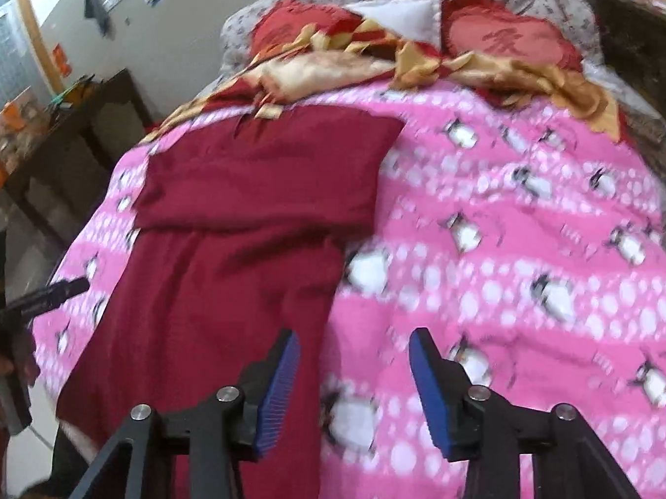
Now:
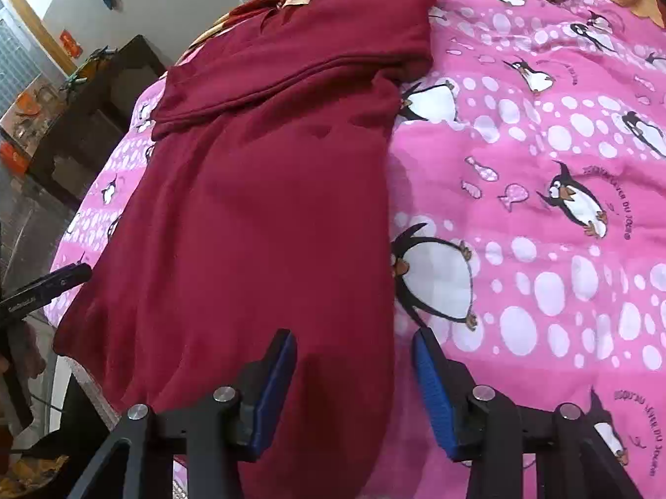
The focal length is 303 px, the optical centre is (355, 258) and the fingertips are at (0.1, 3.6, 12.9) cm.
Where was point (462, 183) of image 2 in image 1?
[379, 353]
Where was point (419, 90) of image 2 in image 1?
[361, 254]
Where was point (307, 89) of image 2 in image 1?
[268, 239]
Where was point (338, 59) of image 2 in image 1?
[296, 217]
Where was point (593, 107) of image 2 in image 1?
[507, 274]
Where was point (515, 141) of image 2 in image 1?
[430, 311]
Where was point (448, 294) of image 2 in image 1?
[358, 434]
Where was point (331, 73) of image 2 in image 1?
[289, 229]
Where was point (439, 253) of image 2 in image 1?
[355, 407]
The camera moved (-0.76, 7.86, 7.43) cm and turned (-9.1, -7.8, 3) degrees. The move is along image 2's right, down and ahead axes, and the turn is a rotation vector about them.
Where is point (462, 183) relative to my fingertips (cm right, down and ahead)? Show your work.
Same point in image 1: (379, 353)
Lens distortion: too large to triangulate
Estimated depth ≈ 16.4 cm
Right of the camera ≈ 6.2 cm
Down from the camera ≈ -4.3 cm
Offset = (right, down, depth) - fingertips = (6.2, -4.3, 16.4) - (0.1, 3.6, 12.9) = (6.1, -7.9, 3.5) cm
Between the fingers? no
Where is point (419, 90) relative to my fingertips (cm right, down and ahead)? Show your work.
Same point in image 1: (361, 254)
Lens distortion: too large to triangulate
Estimated depth ≈ 19.8 cm
Right of the camera ≈ 4.8 cm
Down from the camera ≈ -12.5 cm
Offset = (right, down, depth) - fingertips = (4.8, -12.5, 19.8) - (0.1, 3.6, 12.9) = (4.7, -16.1, 6.9) cm
Between the fingers? no
